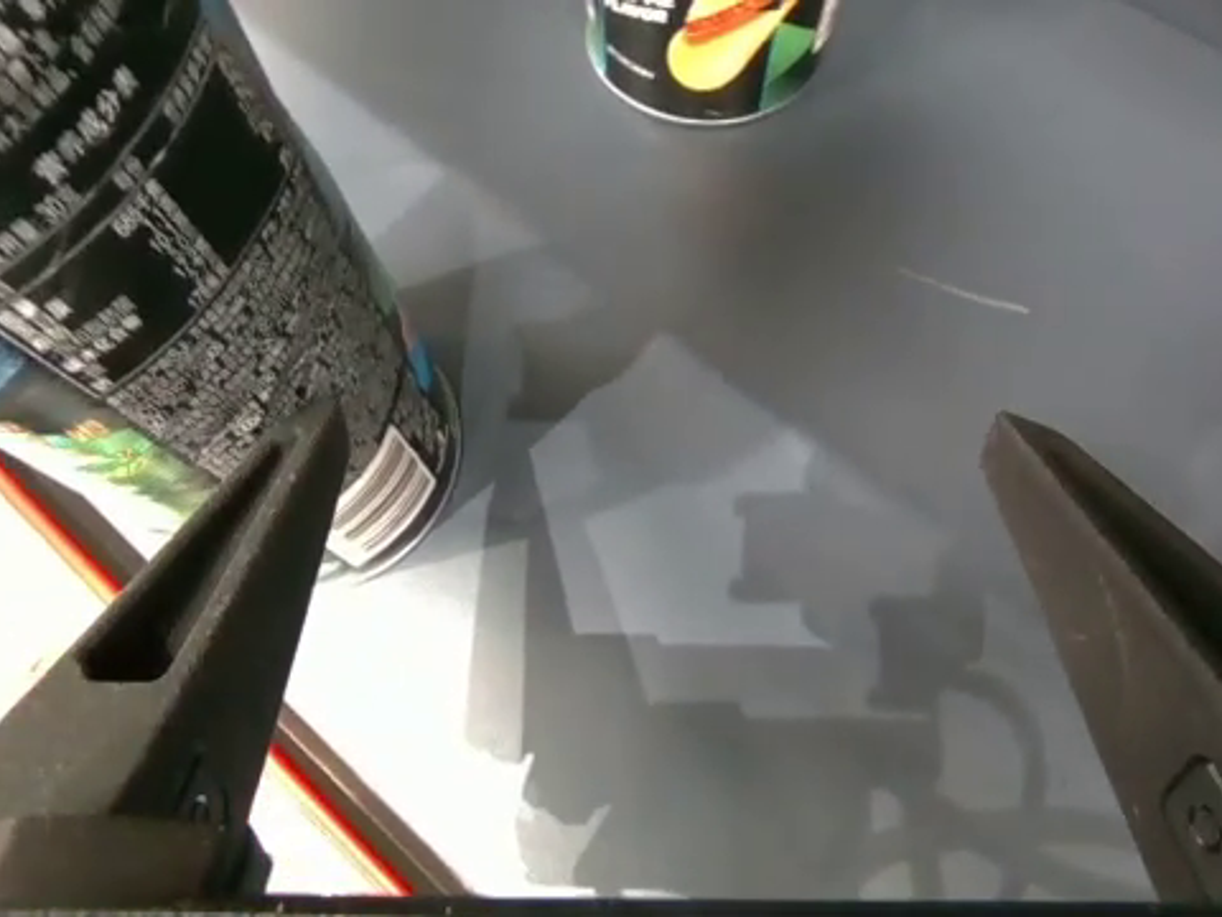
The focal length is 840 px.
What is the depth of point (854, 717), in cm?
18.1
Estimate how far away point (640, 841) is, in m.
0.178
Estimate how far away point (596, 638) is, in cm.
19.0
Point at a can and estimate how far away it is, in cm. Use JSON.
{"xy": [703, 62], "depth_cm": 21.6}
